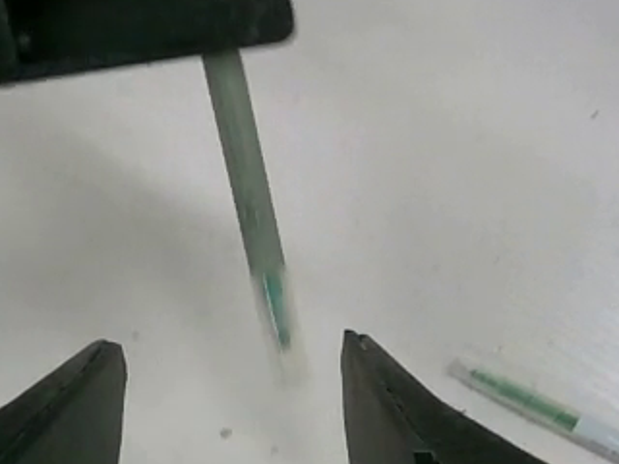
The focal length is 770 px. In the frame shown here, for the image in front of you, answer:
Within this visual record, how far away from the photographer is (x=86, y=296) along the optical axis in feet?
1.296

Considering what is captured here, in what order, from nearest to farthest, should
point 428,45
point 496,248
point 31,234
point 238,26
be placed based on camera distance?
1. point 238,26
2. point 496,248
3. point 428,45
4. point 31,234

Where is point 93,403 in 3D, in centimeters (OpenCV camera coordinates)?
(-3.4, 2.7, 11.8)

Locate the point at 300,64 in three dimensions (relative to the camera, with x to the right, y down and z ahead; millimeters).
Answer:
(-5, -88, 407)

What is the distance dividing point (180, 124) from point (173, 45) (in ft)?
0.754

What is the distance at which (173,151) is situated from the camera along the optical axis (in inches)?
16.21

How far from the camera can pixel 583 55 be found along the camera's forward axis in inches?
14.26

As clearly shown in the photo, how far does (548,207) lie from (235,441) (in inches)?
6.84

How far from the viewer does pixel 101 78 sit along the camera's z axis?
44.6 centimetres

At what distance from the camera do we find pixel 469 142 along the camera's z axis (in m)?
0.363

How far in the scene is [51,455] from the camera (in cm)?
9.4

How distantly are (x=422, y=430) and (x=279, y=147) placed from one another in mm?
307

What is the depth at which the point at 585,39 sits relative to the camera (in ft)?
1.198

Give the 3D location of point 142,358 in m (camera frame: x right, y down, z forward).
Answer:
(-0.083, 0.063, 0.372)

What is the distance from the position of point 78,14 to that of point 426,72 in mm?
234

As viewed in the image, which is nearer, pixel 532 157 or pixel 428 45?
pixel 532 157

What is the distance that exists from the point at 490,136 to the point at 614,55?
6.6cm

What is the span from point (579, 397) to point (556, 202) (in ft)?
0.279

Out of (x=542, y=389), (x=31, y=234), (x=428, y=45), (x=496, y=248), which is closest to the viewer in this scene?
(x=542, y=389)

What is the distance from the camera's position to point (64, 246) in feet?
1.348

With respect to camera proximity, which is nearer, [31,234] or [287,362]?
[287,362]

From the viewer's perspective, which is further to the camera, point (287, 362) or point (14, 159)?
point (14, 159)

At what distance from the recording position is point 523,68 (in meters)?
0.369
